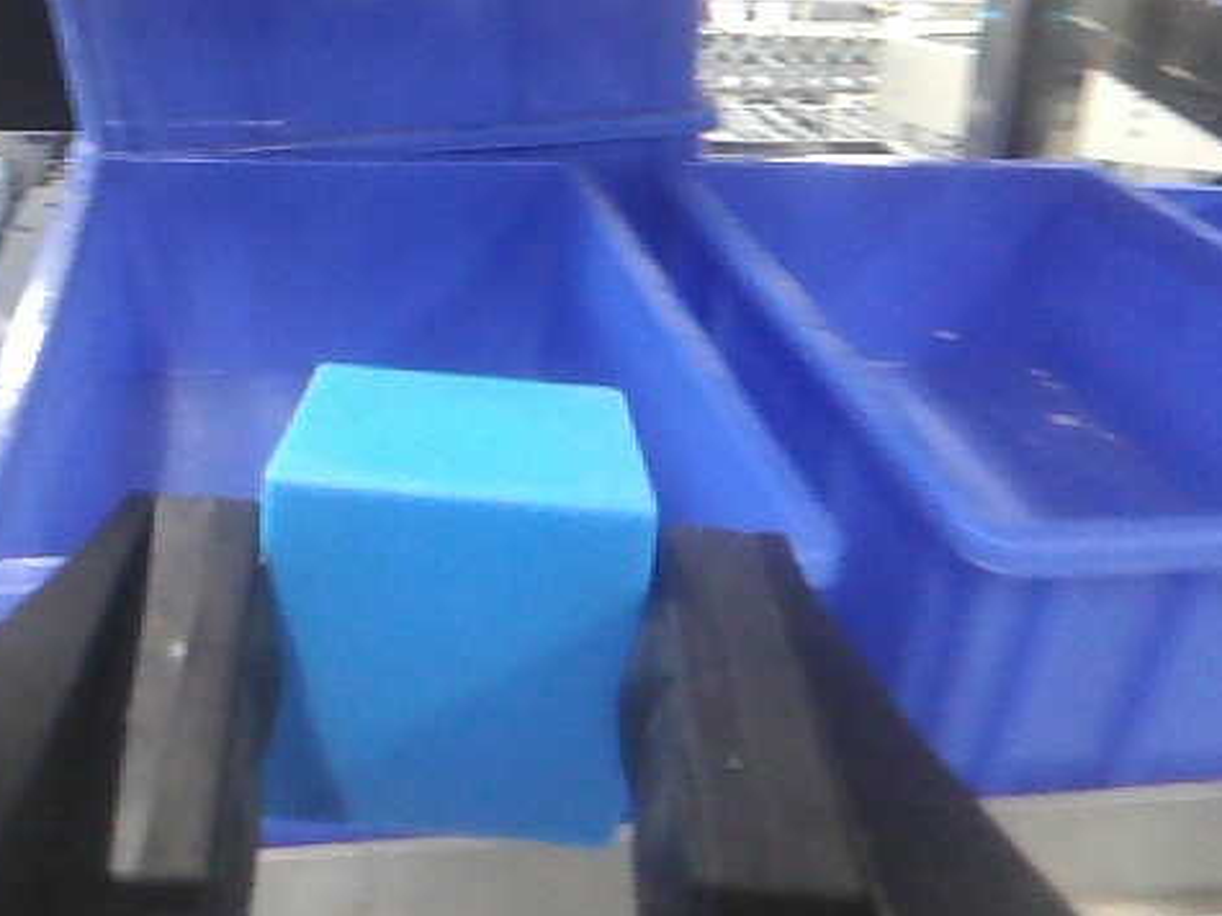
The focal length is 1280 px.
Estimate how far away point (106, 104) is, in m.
0.878
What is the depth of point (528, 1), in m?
0.877
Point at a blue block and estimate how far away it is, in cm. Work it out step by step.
Pixel: (459, 523)
Endpoints: (273, 589), (637, 620)
Size in pixels = √((637 − 273)² + (620 − 589)²) = 365 px
Actual size ≈ 3.3 cm
Distance = focal length × actual size / size in pixels = 1280 × 3.3 / 365 = 11.6 cm
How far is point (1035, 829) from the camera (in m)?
0.598
